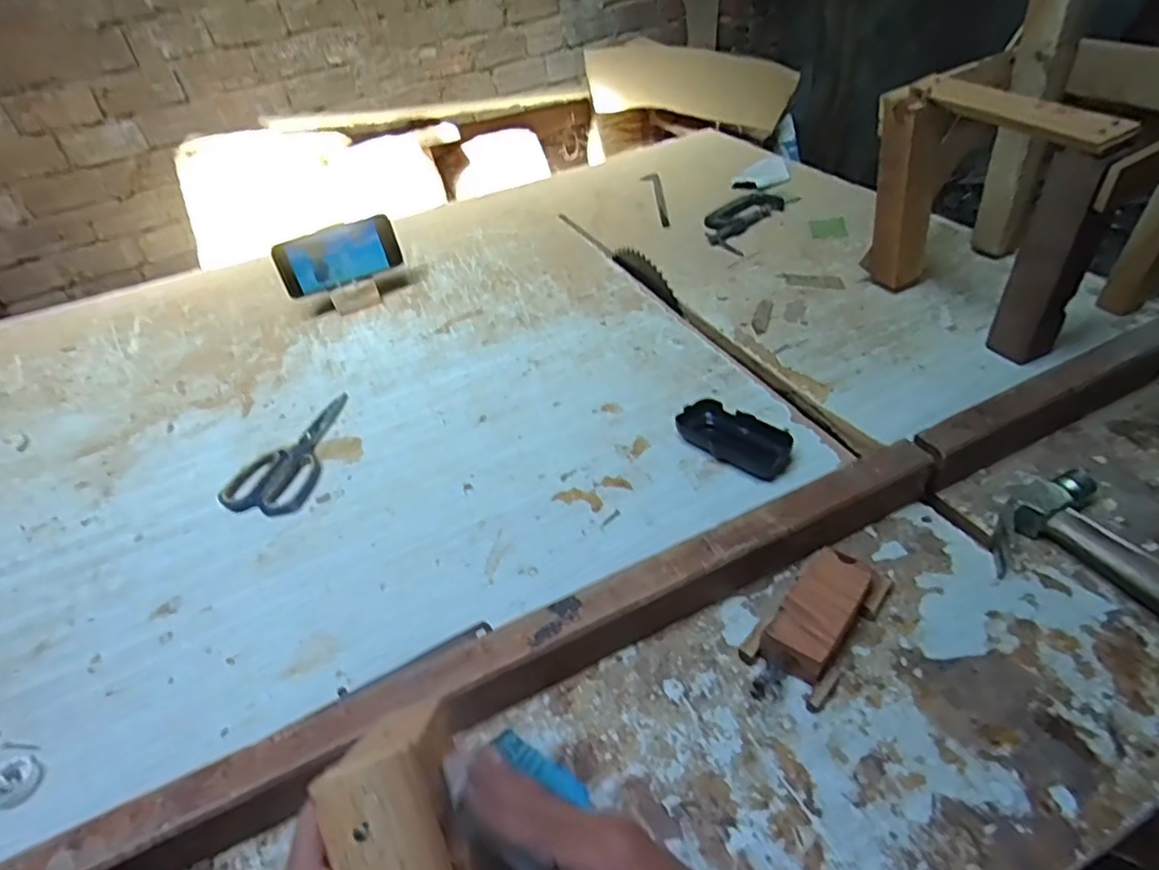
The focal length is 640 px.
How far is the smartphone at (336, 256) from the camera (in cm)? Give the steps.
Edges: (279, 274), (396, 237)
True size parallel to the image plane ≈ 17.2 cm
Apparent size = sqrt((396 - 279)^2 + (274 - 237)^2) = 123 px
Depth = focal length * true size / apparent size = 640 * 17.2 / 123 = 89.5 cm
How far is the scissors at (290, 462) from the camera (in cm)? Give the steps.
Edges: (217, 498), (347, 398)
True size parallel to the image plane ≈ 17.8 cm
Apparent size = sqrt((347 - 217)^2 + (498 - 398)^2) = 164 px
Depth = focal length * true size / apparent size = 640 * 17.8 / 164 = 69.5 cm
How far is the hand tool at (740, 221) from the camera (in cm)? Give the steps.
Edges: (763, 192), (712, 246)
True size parallel to the image plane ≈ 11.7 cm
Apparent size = sqrt((763 - 712)^2 + (246 - 192)^2) = 74 px
Depth = focal length * true size / apparent size = 640 * 11.7 / 74 = 101.2 cm
